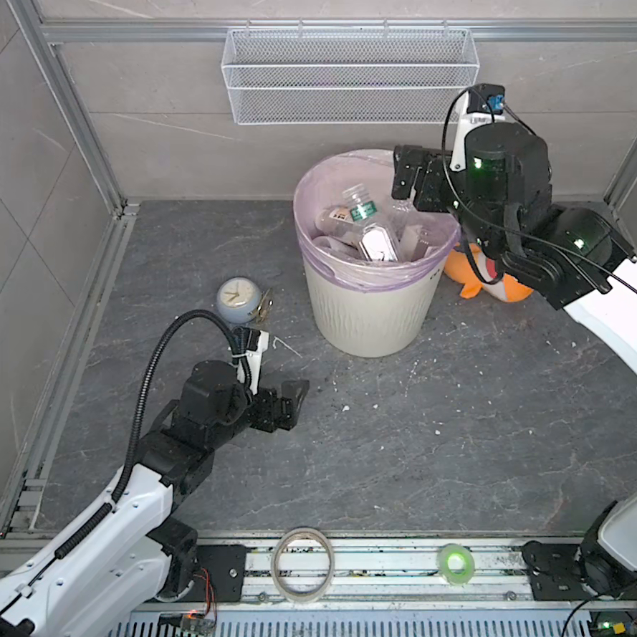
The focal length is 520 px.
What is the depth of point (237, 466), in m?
0.852
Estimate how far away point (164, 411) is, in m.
0.653
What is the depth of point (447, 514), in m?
0.808
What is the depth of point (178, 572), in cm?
65.6
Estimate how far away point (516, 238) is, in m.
0.472
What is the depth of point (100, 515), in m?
0.518
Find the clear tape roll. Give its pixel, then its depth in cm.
(294, 532), 77.3 cm
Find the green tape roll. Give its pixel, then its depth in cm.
(456, 563), 76.8 cm
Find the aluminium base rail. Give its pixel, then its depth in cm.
(233, 593), 73.4 cm
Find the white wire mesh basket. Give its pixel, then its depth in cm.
(281, 83), 95.2 cm
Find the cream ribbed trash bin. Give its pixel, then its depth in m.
(395, 318), 0.852 m
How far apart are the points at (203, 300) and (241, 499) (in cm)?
38.6
